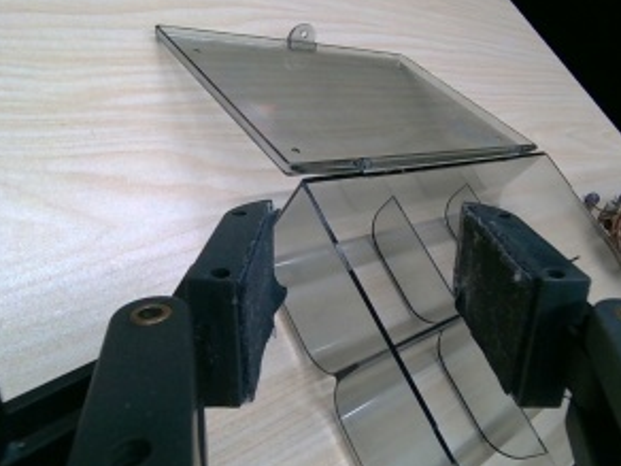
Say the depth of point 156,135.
By my estimate, point 156,135 is 19.7 cm from the camera.
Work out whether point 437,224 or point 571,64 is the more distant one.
Of the two, point 437,224 and point 571,64, the farther is point 571,64.
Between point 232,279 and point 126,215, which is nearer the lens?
Measured from the camera, the closer of point 126,215 and point 232,279 is point 232,279.
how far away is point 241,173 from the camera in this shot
Seen from the camera, point 241,173 lies at a depth of 20.8 cm.
